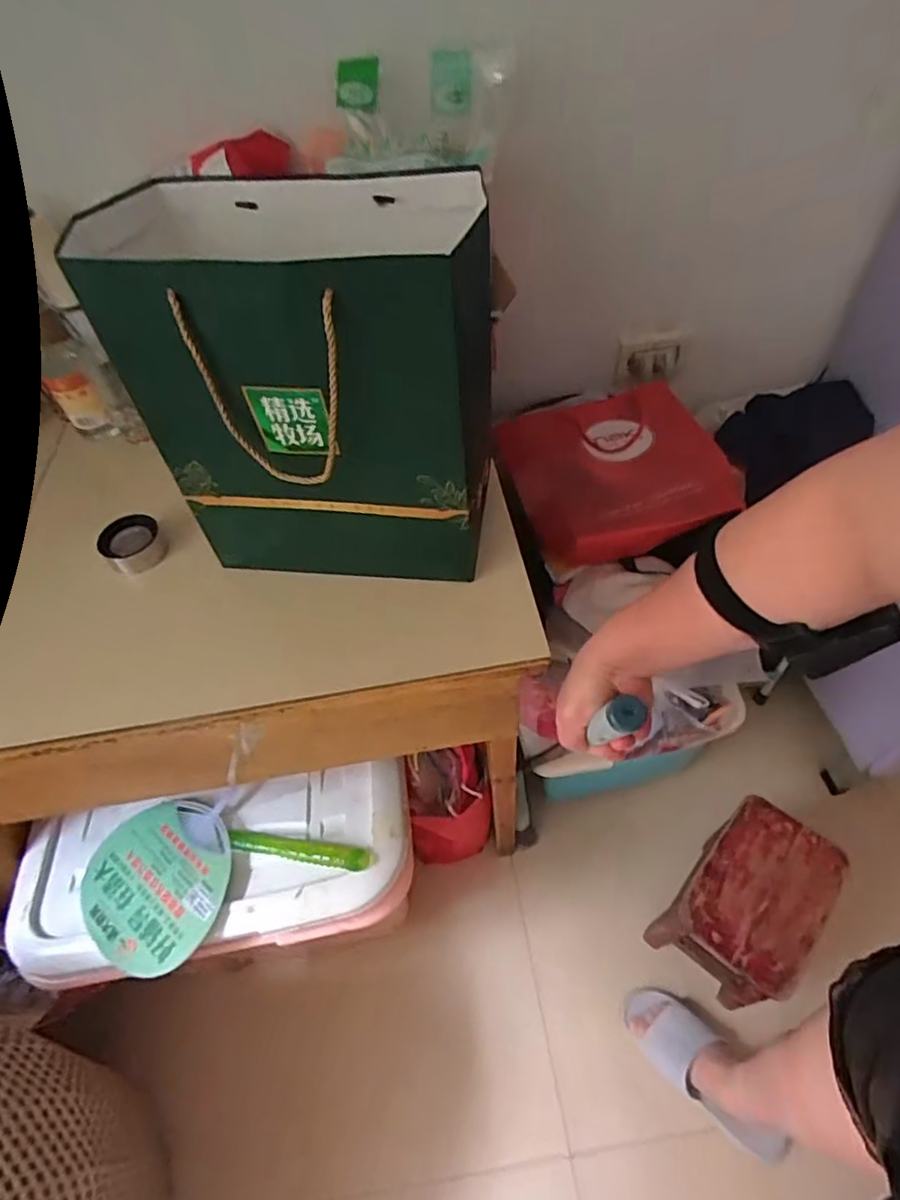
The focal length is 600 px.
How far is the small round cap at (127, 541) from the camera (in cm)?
68.4
